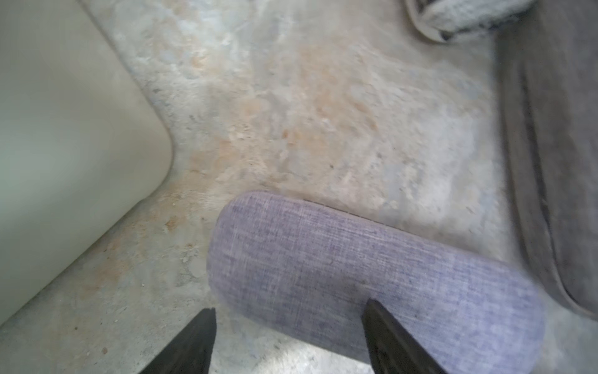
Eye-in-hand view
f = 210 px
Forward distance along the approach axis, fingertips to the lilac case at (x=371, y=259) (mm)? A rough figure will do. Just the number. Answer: 13
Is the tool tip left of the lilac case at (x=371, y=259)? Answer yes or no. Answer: Yes
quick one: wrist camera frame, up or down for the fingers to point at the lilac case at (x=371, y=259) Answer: up
